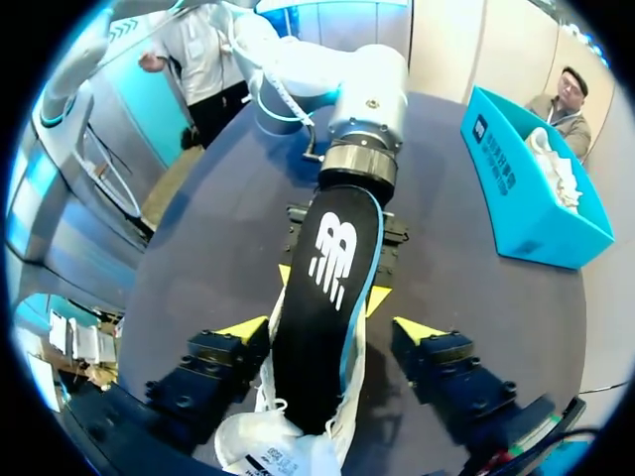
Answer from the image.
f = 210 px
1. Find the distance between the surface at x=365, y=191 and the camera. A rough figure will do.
Approx. 5 in
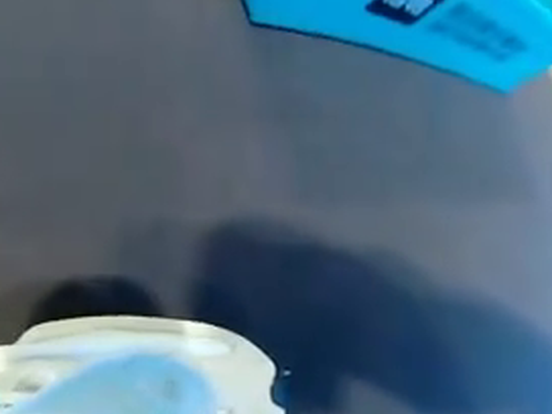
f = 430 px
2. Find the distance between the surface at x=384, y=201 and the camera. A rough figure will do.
Approx. 12 in
